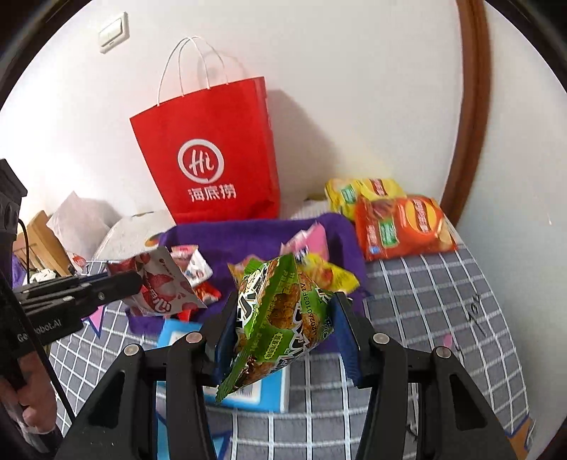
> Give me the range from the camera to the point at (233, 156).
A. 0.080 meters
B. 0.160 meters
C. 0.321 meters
C.
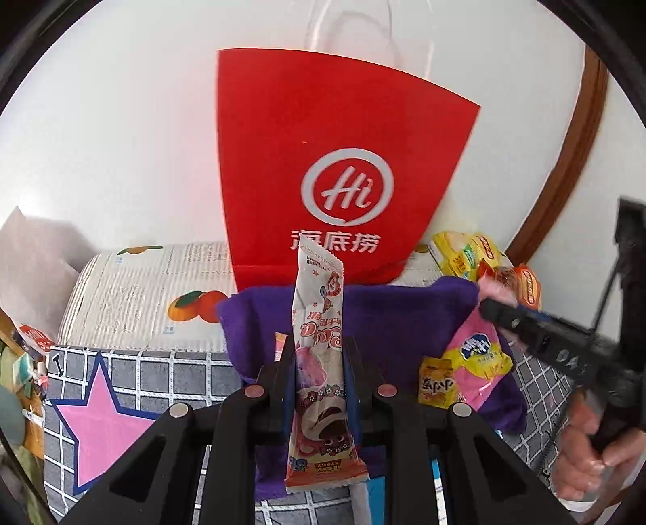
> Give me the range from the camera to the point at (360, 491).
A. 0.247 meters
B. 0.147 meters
B.
